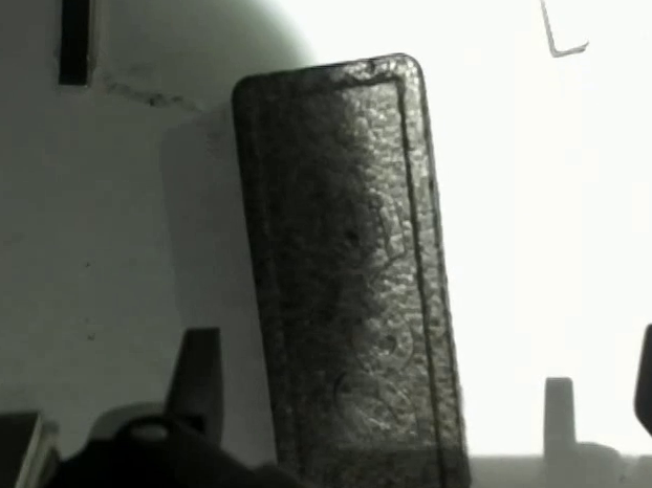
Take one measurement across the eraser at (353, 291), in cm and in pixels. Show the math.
Physical size ≈ 5.2 cm
Edges: (258, 303), (446, 280)
Apparent size = √((446 − 258)² + (303 − 280)²) = 189 px
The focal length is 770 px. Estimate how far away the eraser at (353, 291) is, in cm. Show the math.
Distance from the camera = focal length × physical size ÷ apparent size = 770 × 5.2 ÷ 189 = 21.2 cm
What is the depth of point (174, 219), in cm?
23.5
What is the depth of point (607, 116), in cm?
21.0
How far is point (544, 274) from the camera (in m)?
0.216
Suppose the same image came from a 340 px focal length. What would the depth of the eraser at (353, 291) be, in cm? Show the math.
Distance from the camera = focal length × physical size ÷ apparent size = 340 × 5.2 ÷ 189 = 9.4 cm
